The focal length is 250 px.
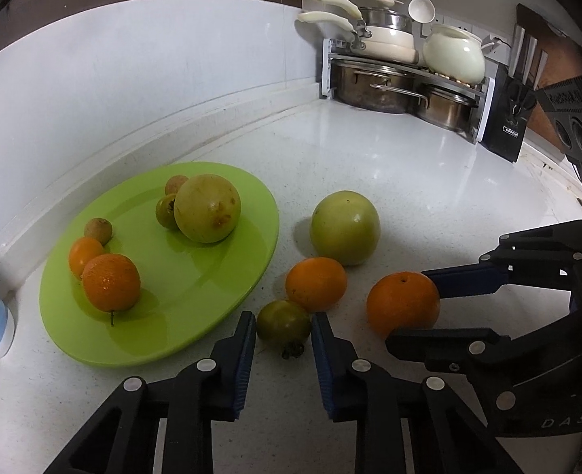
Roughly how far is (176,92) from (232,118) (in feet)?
0.36

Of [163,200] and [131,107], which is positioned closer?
[163,200]

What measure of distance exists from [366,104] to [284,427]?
0.61 m

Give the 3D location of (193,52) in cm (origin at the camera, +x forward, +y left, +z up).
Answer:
(26.3, 13.4, 26.8)

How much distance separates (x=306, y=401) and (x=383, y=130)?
439 millimetres

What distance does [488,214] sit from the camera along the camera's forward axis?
22.8 centimetres

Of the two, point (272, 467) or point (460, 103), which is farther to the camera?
point (460, 103)

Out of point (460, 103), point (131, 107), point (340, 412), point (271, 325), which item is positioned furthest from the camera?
point (460, 103)

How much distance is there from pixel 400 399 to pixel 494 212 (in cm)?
29.3

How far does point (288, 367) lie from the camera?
120mm

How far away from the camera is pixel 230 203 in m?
0.16

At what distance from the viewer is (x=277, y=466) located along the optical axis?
80mm

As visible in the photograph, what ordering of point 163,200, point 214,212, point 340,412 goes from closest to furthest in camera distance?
point 340,412
point 214,212
point 163,200

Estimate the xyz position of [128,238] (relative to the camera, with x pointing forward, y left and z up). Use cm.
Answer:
(18.9, 14.5, 0.2)

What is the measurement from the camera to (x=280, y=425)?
0.10 meters

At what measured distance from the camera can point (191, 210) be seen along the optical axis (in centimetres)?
15.3

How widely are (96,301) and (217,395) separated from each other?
107mm

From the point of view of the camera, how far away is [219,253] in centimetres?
17.1

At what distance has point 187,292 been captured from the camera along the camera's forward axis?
14.7 cm

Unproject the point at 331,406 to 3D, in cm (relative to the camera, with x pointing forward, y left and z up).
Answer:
(6.4, -1.3, -5.3)

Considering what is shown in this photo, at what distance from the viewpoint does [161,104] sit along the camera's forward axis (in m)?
0.27

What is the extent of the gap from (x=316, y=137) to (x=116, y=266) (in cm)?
32.1
